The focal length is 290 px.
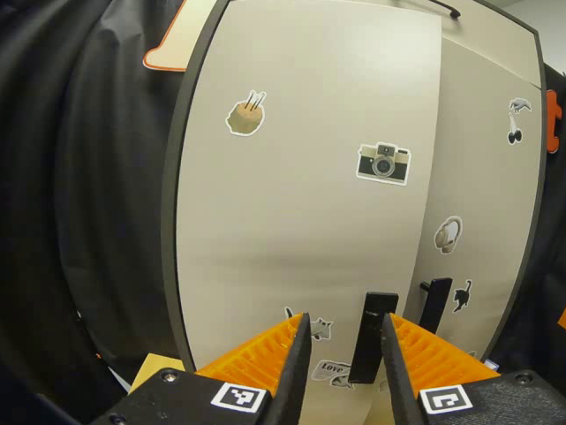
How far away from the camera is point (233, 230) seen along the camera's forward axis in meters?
0.289

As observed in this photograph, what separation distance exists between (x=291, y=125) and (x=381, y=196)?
12.0 centimetres

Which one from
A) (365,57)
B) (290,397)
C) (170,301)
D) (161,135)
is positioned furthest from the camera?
(161,135)

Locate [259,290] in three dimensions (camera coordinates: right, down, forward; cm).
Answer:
(-2.9, 9.5, 29.7)

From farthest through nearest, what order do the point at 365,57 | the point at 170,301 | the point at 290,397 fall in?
the point at 170,301, the point at 365,57, the point at 290,397

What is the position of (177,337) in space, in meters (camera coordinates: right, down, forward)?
(-0.147, 0.182, 0.318)

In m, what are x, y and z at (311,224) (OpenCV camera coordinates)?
(0.028, 0.014, 0.280)

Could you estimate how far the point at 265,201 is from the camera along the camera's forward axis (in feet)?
0.924

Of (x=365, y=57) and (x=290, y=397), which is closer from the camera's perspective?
(x=290, y=397)

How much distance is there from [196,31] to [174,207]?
0.583 m

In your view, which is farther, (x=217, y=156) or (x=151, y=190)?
(x=151, y=190)

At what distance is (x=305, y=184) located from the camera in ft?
0.902

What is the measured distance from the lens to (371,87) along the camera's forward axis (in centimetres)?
25.1

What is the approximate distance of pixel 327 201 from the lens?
0.275 meters

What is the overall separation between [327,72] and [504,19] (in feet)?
1.347

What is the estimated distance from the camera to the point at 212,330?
310 mm

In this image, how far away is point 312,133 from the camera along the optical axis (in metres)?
0.267

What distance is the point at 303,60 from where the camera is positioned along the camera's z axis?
0.838 ft

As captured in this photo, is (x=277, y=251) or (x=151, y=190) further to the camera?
(x=151, y=190)

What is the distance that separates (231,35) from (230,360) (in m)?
0.334

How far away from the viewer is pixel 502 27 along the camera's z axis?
0.275 m

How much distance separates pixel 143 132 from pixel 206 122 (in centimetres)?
42.4

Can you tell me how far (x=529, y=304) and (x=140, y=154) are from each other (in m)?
1.385
